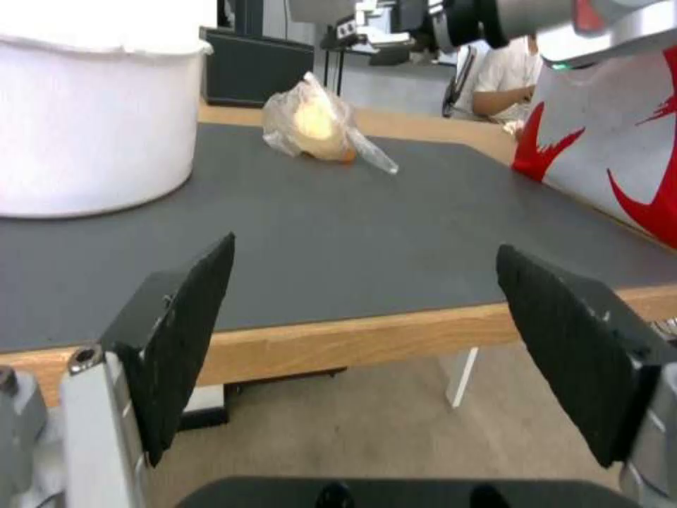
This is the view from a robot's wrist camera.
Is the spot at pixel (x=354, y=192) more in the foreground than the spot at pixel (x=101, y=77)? no
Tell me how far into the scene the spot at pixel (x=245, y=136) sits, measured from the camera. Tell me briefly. The z-distance from the camera to the spot at pixel (x=245, y=136) is 49.3 cm.
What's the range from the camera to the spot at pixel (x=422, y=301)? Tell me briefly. Looking through the camera, the spot at pixel (x=422, y=301) is about 24.6 cm away.
